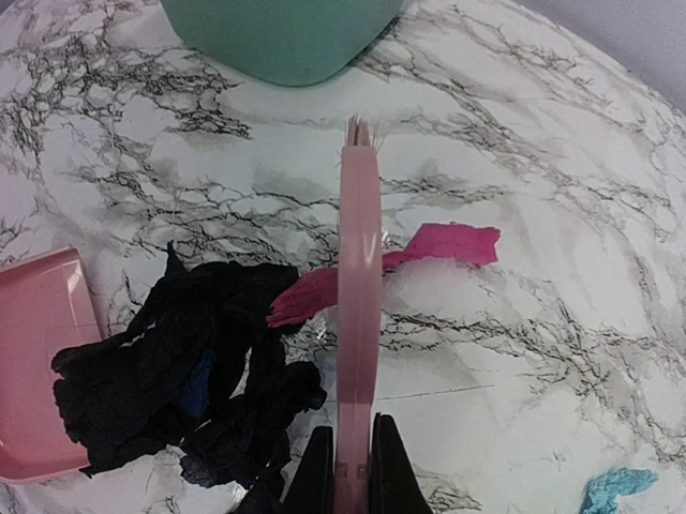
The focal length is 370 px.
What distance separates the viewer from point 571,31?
32.6cm

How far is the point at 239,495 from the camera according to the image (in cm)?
19.2

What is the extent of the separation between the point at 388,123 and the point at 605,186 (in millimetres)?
202

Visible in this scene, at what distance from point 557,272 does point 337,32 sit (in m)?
0.234

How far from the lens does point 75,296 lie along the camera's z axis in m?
0.211

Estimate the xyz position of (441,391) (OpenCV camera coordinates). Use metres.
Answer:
(0.067, 0.086, 0.215)

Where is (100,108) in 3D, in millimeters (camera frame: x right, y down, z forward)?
(-208, -130, 266)

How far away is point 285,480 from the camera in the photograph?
0.196m

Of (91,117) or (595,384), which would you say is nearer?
(595,384)

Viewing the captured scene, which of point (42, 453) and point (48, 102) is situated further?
point (48, 102)

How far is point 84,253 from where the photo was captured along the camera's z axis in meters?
0.230

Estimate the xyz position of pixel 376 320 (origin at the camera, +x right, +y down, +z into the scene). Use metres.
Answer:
(0.009, 0.015, 0.080)

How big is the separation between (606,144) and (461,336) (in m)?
0.244

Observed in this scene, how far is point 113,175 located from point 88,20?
0.245 metres

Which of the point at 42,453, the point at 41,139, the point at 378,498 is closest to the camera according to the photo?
the point at 378,498

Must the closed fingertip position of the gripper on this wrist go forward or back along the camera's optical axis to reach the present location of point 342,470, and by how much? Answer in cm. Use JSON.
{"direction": "back", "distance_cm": 1.7}

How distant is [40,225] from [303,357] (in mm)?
238

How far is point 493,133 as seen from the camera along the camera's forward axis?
26.9cm

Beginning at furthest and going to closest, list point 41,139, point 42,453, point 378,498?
point 41,139
point 42,453
point 378,498

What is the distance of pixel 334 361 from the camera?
0.218 meters

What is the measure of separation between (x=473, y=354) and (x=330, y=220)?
0.423 ft

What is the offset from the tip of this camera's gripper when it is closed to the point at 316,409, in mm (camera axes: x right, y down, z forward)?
(-12, 42, 116)

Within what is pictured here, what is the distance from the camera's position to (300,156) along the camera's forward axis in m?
0.255

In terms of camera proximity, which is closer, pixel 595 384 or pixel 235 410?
pixel 235 410

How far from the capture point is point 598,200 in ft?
0.845

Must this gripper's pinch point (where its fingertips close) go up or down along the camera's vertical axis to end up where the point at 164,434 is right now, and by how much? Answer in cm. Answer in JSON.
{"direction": "down", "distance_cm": 4.9}

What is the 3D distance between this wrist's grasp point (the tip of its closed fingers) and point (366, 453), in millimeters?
17
